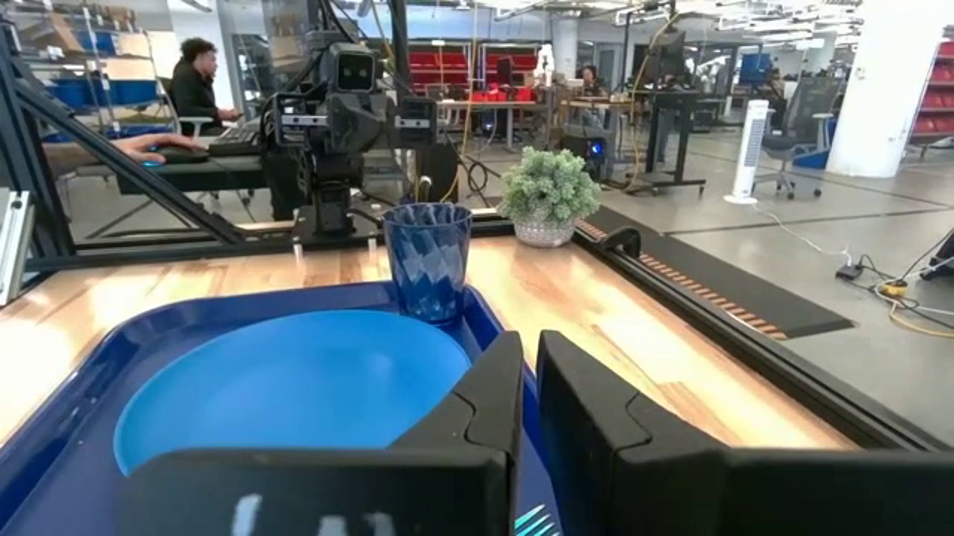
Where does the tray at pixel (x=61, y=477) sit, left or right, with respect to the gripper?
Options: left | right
left
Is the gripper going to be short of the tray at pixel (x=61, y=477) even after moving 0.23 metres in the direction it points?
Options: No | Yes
No
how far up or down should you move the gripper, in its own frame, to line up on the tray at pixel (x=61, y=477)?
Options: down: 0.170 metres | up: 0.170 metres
down: 0.170 metres
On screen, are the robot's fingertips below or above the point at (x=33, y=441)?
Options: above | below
above
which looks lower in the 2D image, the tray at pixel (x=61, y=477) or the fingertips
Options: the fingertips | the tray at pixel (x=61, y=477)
the tray at pixel (x=61, y=477)
